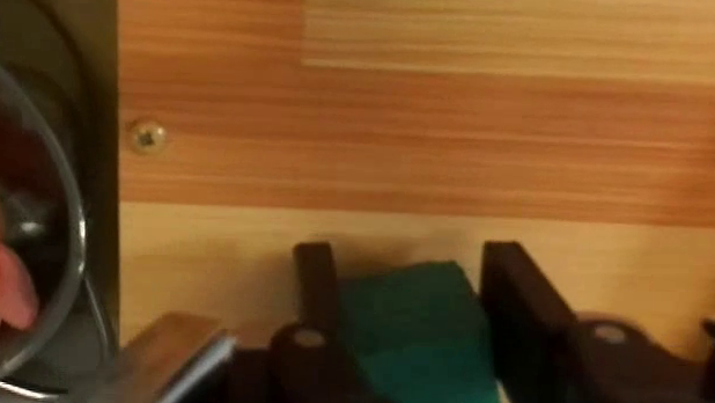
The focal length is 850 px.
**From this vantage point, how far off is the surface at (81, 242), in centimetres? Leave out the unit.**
21.4

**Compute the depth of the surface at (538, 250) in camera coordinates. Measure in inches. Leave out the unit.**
7.3

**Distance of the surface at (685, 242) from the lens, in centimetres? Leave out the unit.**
18.8

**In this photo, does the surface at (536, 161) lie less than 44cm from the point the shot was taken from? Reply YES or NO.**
YES

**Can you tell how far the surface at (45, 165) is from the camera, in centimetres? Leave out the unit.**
23.0

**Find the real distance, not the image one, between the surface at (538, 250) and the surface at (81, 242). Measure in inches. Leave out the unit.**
4.5

